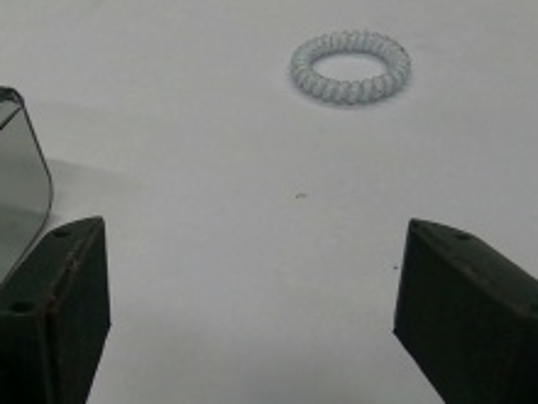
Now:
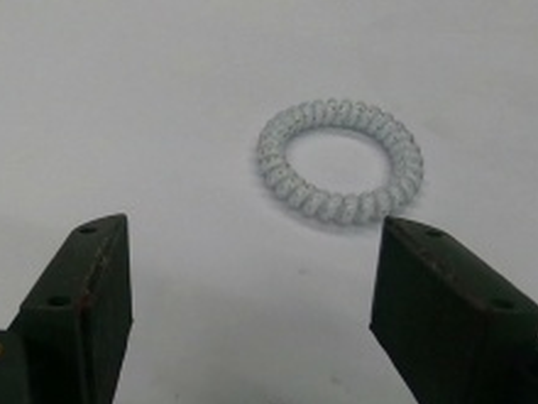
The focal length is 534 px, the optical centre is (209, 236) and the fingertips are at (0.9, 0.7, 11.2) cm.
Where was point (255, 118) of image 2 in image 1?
[289, 50]
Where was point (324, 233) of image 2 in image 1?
[340, 110]
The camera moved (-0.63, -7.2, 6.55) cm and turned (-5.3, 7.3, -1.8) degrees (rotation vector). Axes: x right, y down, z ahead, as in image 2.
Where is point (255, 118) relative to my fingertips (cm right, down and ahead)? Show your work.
Match in image 1: (289, 50)
Lens distortion: small
With the camera's turn undone = (289, 50) rotated by (5.3, -7.3, 1.8) degrees = (229, -3)
Parallax in y = -3 - 118 = -121 px
Pixels from centre = -3 - 236 = -239 px
Depth = (focal length × move down - pixels from centre × move ahead) / parallax = (534 × (-7.2) - (-239) × 6.55) / (-121) = (-3844.8 - (-1565.45)) / (-121) = -2279.35 / (-121) = 18.8 cm
Right of the camera = (x - centre x) × depth / focal length = (255 - 209) × 18.8 / 534 = 1.6 cm
Down from the camera = (y - centre y) × depth / focal length = (118 - 236) × 18.8 / 534 = -4.2 cm
Offset = (right, down, depth) - fingertips = (1.6, -4.2, 18.8) - (0.9, 0.7, 11.2) = (0.7, -4.9, 7.6) cm
If I closed now, would that point be between the fingertips? no
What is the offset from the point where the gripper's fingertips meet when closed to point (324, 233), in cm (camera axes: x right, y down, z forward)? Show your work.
Match in image 1: (340, 110)
Lens distortion: small
With the camera's turn undone = (340, 110) rotated by (5.3, -7.3, 1.8) degrees = (277, 63)
Parallax in y = 63 - 233 = -170 px
Pixels from centre = 63 - 236 = -173 px
Depth = (focal length × move down - pixels from centre × move ahead) / parallax = (534 × (-7.2) - (-173) × 6.55) / (-170) = (-3844.8 - (-1133.15)) / (-170) = -2711.65 / (-170) = 16.0 cm
Right of the camera = (x - centre x) × depth / focal length = (324 - 209) × 16.0 / 534 = 3.4 cm
Down from the camera = (y - centre y) × depth / focal length = (233 - 236) × 16.0 / 534 = -0.1 cm
Offset = (right, down, depth) - fingertips = (3.4, -0.1, 16.0) - (0.9, 0.7, 11.2) = (2.5, -0.8, 4.8) cm
If I closed now, would that point be between the fingertips? no
